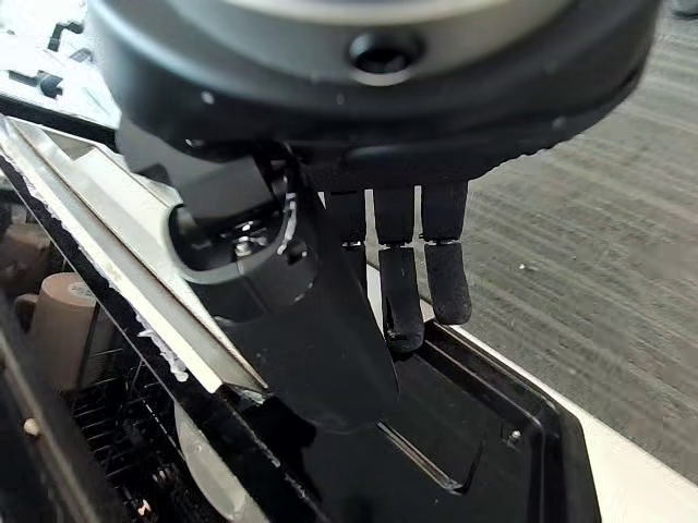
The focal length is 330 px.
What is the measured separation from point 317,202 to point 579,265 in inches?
25.60

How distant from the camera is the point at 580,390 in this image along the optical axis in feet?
1.861

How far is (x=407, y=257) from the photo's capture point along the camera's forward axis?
14.7 cm

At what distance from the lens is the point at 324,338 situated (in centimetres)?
7.2

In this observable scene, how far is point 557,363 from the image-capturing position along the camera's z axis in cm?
58.6

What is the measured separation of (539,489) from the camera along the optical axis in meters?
0.174

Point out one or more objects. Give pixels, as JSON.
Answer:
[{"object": "tan cup", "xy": [65, 311]}, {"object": "dishwasher door", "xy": [491, 437]}]

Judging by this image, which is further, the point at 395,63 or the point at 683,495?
the point at 683,495

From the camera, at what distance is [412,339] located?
0.147m

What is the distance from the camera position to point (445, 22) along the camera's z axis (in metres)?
0.039

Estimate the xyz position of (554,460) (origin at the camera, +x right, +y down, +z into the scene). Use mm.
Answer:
(120, 107, 190)

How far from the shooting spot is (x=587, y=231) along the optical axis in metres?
0.567

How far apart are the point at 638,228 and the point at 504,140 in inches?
25.98

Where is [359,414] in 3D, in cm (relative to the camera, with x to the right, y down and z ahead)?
(0.4, 4.0, 9.4)

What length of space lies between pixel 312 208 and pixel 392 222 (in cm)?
8.1

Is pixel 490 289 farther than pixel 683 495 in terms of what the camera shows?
Yes

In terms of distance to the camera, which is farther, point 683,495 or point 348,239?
point 683,495

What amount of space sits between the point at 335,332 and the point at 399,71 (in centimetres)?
5.0
